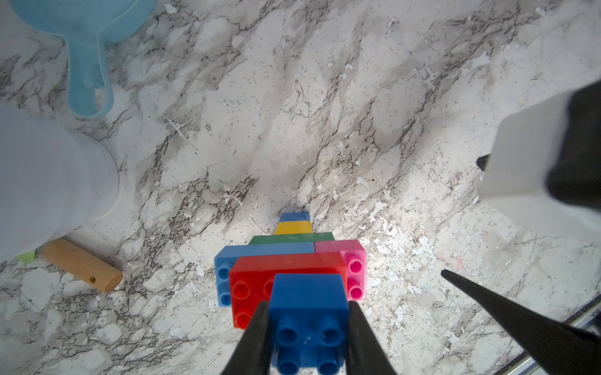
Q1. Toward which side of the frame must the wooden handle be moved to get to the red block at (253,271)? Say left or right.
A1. right

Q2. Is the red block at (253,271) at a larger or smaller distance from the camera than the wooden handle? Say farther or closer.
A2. closer

